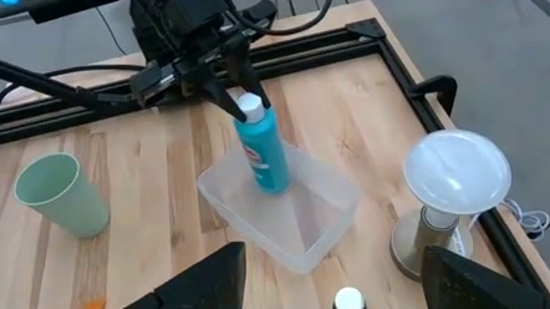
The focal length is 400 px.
Question: quick check: the teal bottle left or right of the tool tip
Format: JSON
Answer: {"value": "left"}

Question: Distance of the teal bottle from the lens? (Unit: meters) Format: JSON
Answer: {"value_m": 0.48}

